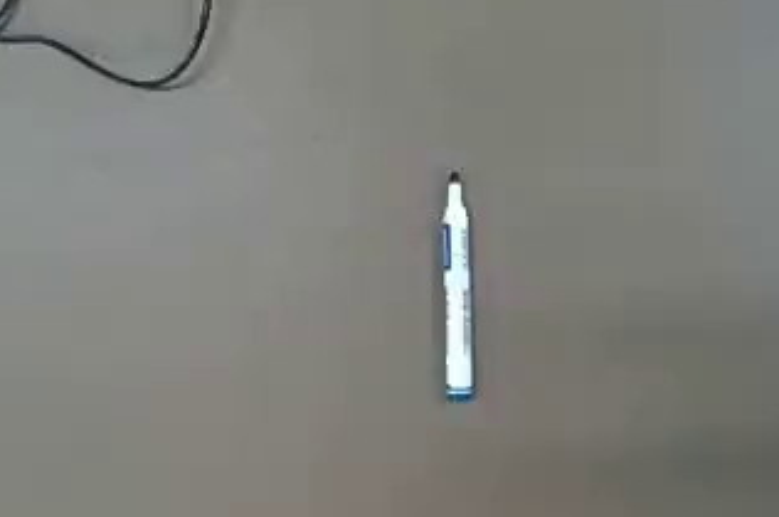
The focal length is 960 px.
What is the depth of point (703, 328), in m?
0.578
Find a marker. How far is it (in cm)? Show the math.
Position in the image: (457, 291)
Opposite edges: (453, 173), (462, 399)
Apparent size = √((462 − 453)² + (399 − 173)²) = 226 px
Real size ≈ 13.6 cm
Depth = focal length × real size / apparent size = 960 × 13.6 / 226 = 57.8 cm
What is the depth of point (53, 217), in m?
0.590
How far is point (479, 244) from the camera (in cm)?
57.8
